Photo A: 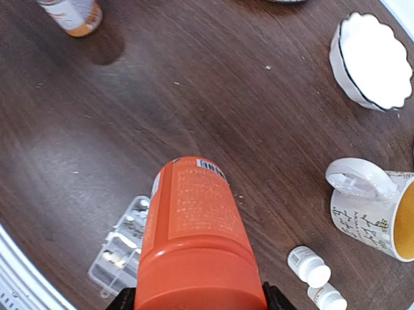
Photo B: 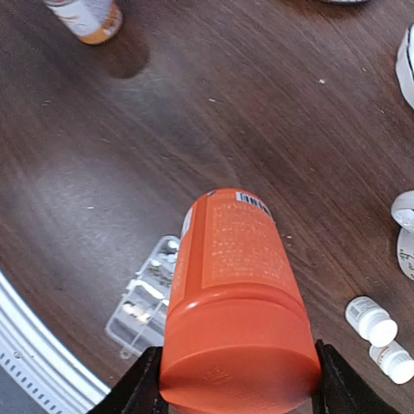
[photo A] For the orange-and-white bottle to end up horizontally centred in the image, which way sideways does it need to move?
right

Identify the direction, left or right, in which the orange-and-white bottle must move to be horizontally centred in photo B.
right

